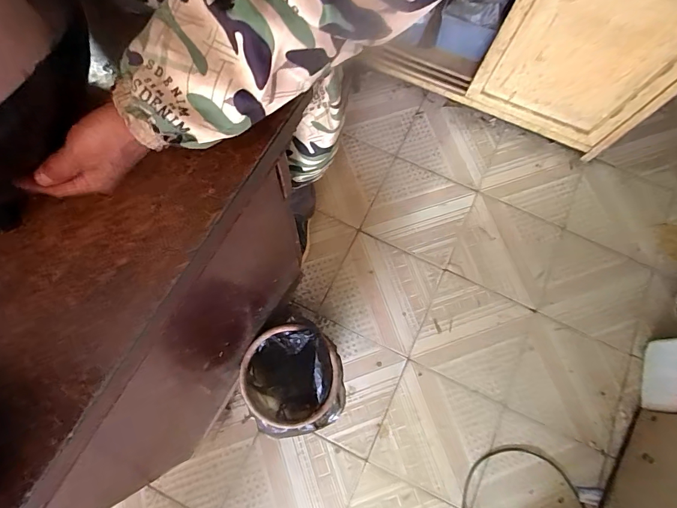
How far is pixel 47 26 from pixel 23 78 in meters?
0.047

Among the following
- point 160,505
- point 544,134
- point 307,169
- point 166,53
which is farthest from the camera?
point 544,134

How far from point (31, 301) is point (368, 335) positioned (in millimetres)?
871

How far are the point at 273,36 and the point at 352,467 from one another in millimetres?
1057

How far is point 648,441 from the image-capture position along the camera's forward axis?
998 millimetres

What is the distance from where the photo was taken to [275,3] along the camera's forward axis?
0.293m

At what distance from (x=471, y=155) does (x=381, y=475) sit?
3.193ft

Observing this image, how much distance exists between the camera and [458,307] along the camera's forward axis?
1.149 meters

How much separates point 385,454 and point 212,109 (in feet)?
3.334

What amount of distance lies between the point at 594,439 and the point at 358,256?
2.626 feet

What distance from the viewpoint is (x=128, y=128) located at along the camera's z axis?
12.97 inches

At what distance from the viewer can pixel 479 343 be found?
1120mm

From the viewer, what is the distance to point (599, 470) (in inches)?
41.75

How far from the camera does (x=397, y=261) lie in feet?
3.907

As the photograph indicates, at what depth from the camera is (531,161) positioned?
3.955ft

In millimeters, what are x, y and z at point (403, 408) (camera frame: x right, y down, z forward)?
(176, 426, 1090)

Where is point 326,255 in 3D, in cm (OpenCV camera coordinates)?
(-3.7, 0.4, 118.2)

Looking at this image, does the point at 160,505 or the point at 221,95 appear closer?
the point at 221,95

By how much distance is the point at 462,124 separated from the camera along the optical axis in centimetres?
128.7

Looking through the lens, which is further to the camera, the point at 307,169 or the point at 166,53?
the point at 307,169

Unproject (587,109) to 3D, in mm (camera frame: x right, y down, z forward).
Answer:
(644, -374, 1041)

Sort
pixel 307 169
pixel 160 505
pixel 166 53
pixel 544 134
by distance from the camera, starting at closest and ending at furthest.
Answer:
pixel 166 53 → pixel 307 169 → pixel 160 505 → pixel 544 134
